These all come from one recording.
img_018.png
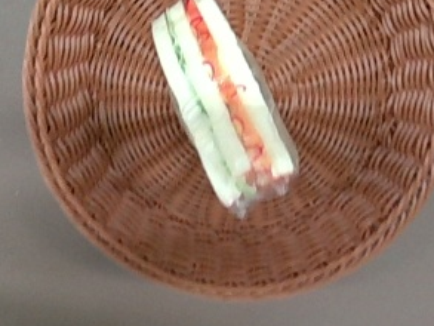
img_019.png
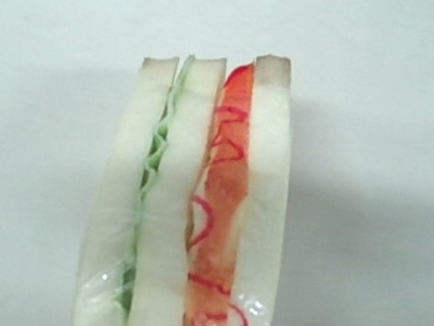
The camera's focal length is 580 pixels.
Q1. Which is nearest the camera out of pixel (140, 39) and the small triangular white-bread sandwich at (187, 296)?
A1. small triangular white-bread sandwich at (187, 296)

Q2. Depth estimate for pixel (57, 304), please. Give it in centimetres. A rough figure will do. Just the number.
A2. 26

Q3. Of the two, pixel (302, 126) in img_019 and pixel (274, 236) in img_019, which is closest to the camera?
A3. pixel (274, 236) in img_019

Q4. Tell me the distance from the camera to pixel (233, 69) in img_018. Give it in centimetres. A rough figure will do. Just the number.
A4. 36

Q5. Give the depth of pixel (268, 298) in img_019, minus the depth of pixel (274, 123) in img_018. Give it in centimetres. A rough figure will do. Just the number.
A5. -22

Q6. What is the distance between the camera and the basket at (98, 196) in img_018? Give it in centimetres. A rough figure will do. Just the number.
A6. 43

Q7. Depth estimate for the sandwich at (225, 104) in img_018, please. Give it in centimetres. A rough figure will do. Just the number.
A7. 35

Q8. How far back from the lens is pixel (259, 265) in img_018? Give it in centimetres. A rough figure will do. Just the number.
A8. 44

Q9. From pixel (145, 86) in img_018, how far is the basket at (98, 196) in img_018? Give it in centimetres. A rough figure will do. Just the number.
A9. 9

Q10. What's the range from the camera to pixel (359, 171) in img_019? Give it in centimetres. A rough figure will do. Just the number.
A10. 25

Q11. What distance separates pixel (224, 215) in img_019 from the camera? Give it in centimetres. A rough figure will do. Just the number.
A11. 12

